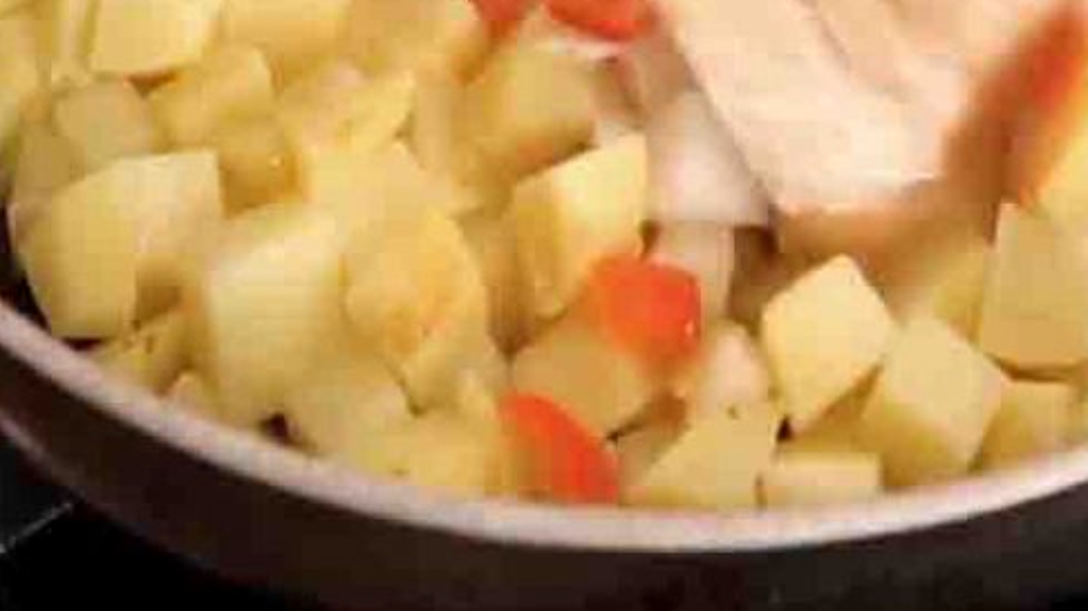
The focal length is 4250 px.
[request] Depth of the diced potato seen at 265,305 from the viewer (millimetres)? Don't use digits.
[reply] five hundred seventeen millimetres
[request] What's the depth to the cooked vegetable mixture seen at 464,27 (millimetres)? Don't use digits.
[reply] five hundred forty-six millimetres
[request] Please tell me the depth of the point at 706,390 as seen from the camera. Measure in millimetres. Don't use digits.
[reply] five hundred thirteen millimetres
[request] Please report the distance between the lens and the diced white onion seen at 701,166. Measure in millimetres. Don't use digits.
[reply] five hundred twenty-nine millimetres
